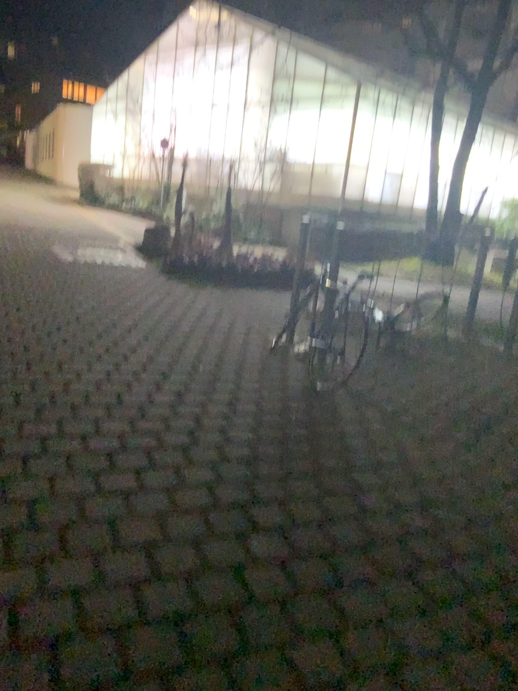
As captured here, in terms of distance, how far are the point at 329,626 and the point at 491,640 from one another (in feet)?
1.96

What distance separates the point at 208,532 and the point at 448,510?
128 centimetres

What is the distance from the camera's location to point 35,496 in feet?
8.20

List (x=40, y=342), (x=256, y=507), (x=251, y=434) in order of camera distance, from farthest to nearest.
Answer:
(x=40, y=342)
(x=251, y=434)
(x=256, y=507)

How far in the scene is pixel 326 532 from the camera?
2.58 m

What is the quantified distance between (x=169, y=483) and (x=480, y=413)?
8.84 ft

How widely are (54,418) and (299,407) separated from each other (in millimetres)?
1645

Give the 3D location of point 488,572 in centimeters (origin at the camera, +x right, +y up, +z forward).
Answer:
(99, -101, 247)

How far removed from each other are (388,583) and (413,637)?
29 centimetres

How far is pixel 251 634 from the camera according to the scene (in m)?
1.94

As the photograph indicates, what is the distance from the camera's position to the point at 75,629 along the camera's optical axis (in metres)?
1.83

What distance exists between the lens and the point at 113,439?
3123 mm

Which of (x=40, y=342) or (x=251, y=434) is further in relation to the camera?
(x=40, y=342)

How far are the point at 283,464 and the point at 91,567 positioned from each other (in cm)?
129

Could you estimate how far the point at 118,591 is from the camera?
2.02 metres

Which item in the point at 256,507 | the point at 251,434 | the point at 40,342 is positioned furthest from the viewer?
the point at 40,342

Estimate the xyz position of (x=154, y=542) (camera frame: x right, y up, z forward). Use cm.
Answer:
(-42, -82, 232)

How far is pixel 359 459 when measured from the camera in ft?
11.0

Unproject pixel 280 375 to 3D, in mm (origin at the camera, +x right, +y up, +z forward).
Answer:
(185, -306, 4715)

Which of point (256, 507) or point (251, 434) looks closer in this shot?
point (256, 507)

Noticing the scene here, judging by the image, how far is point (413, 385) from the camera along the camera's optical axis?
4.89 meters

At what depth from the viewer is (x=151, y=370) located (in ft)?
14.3
